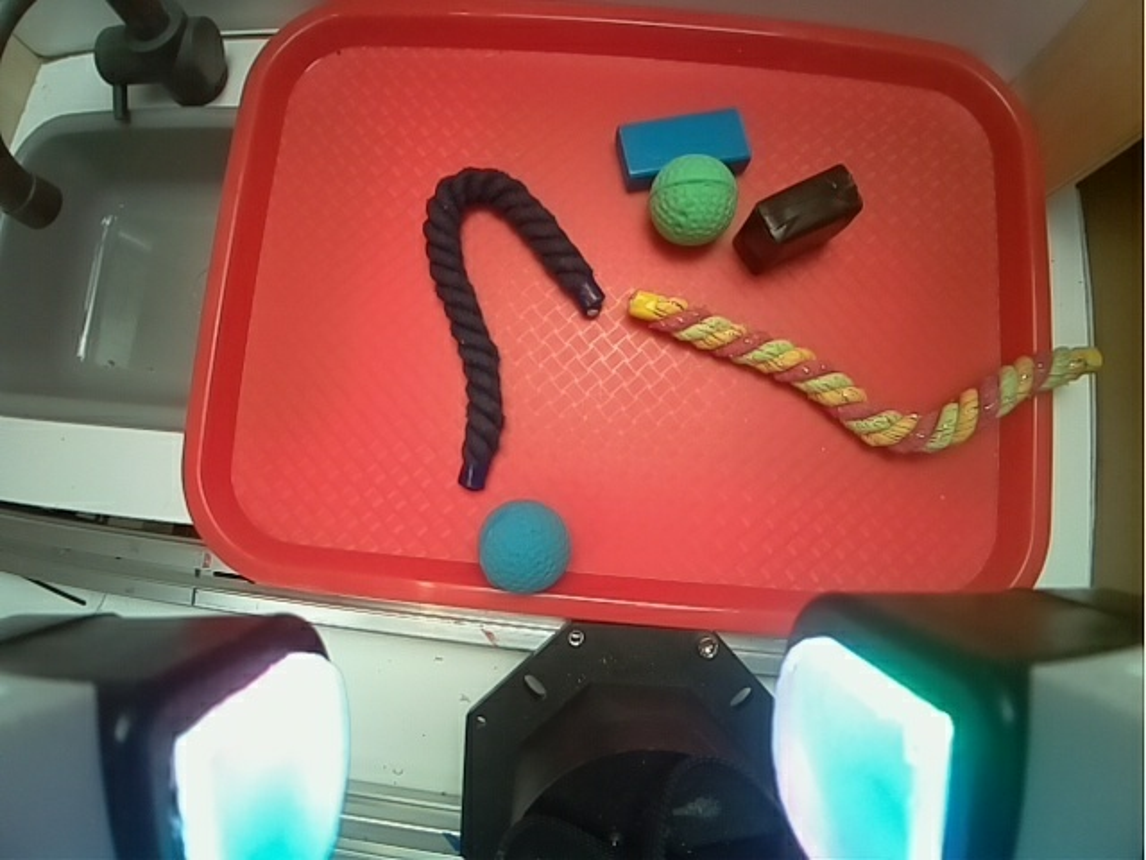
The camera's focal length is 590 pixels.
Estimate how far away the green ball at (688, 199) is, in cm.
25.4
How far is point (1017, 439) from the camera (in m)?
0.25
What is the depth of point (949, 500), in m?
0.26
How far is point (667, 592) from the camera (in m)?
0.25
